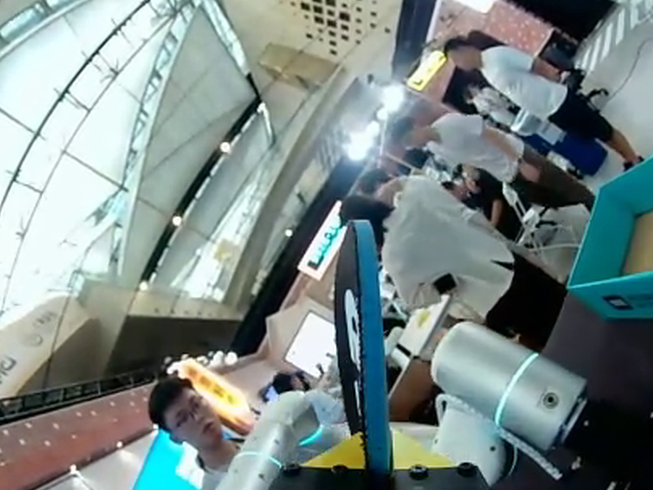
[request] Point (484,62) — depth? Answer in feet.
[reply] 6.0
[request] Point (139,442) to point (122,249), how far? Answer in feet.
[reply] 9.9
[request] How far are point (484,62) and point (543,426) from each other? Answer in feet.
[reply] 7.4
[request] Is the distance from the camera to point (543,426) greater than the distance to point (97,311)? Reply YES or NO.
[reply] NO
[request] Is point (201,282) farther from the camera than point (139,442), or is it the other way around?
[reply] point (201,282)
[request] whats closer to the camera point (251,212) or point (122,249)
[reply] point (122,249)
